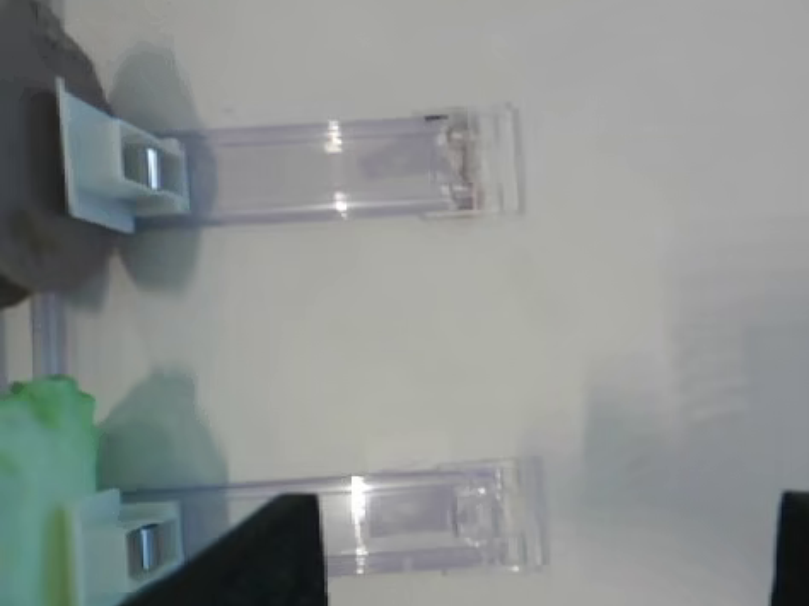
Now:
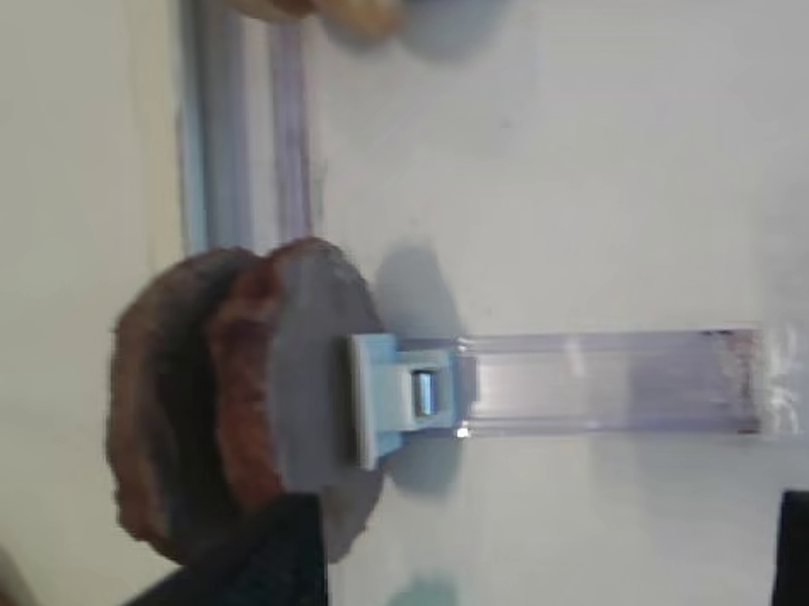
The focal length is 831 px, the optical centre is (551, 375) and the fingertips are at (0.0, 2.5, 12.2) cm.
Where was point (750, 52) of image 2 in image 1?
out of view
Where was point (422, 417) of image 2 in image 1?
[140, 184]
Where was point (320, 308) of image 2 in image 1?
[20, 51]
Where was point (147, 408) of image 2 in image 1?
out of view
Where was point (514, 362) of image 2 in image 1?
[250, 154]
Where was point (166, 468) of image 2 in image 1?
out of view
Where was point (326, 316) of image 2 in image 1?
[30, 63]
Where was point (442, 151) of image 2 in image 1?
out of view
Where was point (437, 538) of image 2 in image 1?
[178, 332]
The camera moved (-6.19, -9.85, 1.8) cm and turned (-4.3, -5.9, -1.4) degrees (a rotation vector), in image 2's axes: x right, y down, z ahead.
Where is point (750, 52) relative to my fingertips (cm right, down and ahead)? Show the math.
Same point in image 1: out of view, so can't triangulate
Depth by eye ≈ 26.8 cm
Right of the camera = (x - centre x) * depth / focal length = (750 - 551) * 26.8 / 831 = 6.4 cm
Down from the camera = (y - centre y) * depth / focal length = (52 - 375) * 26.8 / 831 = -10.4 cm
From the fingertips = (right, down, depth) - fingertips = (6.4, -10.4, 26.8) - (0.0, 2.5, 12.2) = (6.4, -12.9, 14.6) cm
Between the fingers? no
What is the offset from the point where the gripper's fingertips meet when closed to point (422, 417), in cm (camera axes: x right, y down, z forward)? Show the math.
Same point in image 1: (140, 184)
Lens distortion: small
Corrected for the turn = (140, 184) rotated by (4.3, 5.9, 1.4) degrees = (240, 118)
Disparity in y = 118 - 417 = -299 px
Pixels from centre = 118 - 375 = -257 px
Depth = (focal length * move down - pixels from centre * move ahead) / disparity = (831 * (-9.85) - (-257) * 1.8) / (-299) = (-8185.35 - (-462.6)) / (-299) = -7722.75 / (-299) = 25.8 cm
Right of the camera = (x - centre x) * depth / focal length = (422 - 551) * 25.8 / 831 = -4.0 cm
Down from the camera = (y - centre y) * depth / focal length = (417 - 375) * 25.8 / 831 = 1.3 cm
From the fingertips = (right, down, depth) - fingertips = (-4.0, 1.3, 25.8) - (0.0, 2.5, 12.2) = (-4.0, -1.2, 13.6) cm
Between the fingers? no
